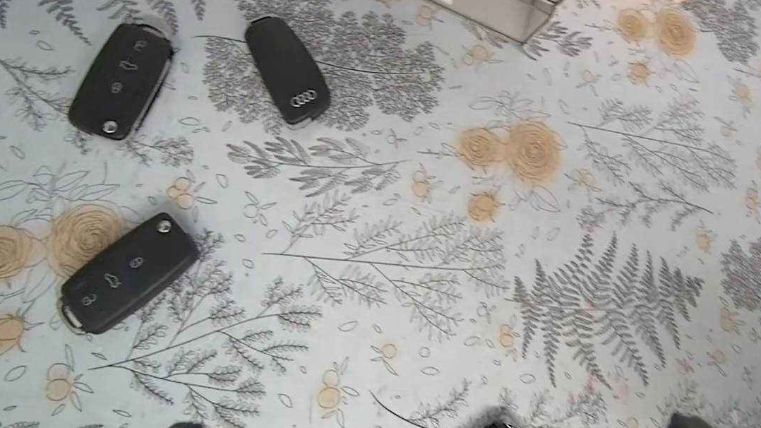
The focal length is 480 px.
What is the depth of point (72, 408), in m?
0.249
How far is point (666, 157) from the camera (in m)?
0.378
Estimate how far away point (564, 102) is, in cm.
36.3
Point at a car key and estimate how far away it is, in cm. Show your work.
Position in the image: (121, 280)
Edges: (105, 249), (145, 303)
Size in the image = √((145 − 105)² + (303 − 249)²) = 67 px
Physical size ≈ 3.4 cm
Distance = focal length × physical size / size in the image = 480 × 3.4 / 67 = 24.4 cm
